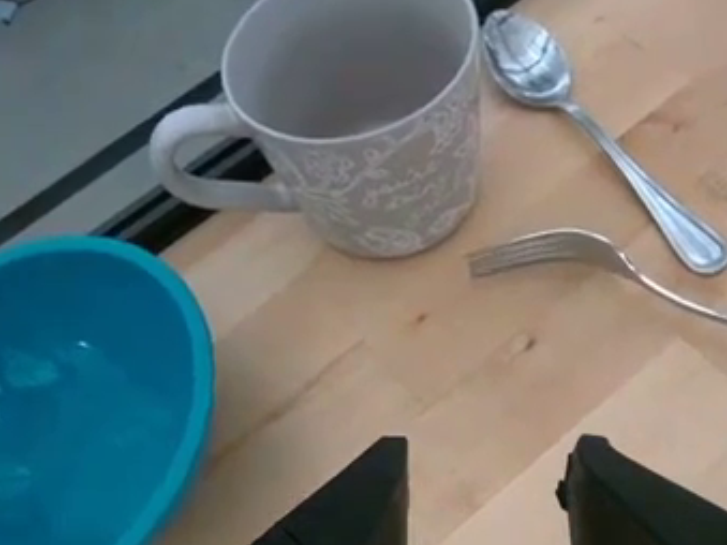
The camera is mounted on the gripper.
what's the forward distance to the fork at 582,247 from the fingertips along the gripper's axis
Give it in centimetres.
22.0
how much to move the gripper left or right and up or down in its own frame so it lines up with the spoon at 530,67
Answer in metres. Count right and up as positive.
+0.041, +0.072
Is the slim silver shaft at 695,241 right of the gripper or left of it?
right
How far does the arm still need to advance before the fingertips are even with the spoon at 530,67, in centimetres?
28.6
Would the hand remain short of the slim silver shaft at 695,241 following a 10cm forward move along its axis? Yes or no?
Yes
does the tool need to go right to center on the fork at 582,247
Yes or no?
Yes
